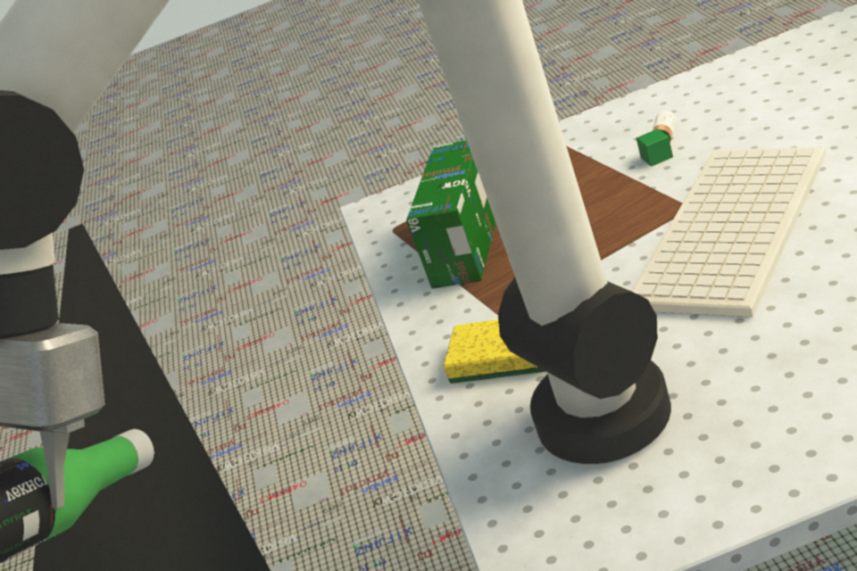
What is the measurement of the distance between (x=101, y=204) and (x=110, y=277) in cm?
276.6

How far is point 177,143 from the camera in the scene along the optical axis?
4.492 meters

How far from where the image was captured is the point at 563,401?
1.026 m

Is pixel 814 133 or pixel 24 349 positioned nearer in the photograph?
pixel 24 349

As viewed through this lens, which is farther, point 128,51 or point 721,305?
point 721,305

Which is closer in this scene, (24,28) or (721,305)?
(24,28)

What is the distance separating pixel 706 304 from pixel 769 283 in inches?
2.87

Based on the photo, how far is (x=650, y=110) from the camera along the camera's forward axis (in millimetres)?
1549

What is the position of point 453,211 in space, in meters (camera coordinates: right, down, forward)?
(0.027, -0.081, 1.278)

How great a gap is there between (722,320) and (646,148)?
1.120 feet

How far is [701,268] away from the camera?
1.186m

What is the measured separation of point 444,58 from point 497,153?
0.083 metres

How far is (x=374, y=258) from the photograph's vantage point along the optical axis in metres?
1.446

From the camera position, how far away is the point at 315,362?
2.922 m

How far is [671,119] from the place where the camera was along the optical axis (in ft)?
4.809

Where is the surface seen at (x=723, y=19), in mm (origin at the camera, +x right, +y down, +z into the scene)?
(984, -889, 3885)

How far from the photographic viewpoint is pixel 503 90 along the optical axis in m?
0.851
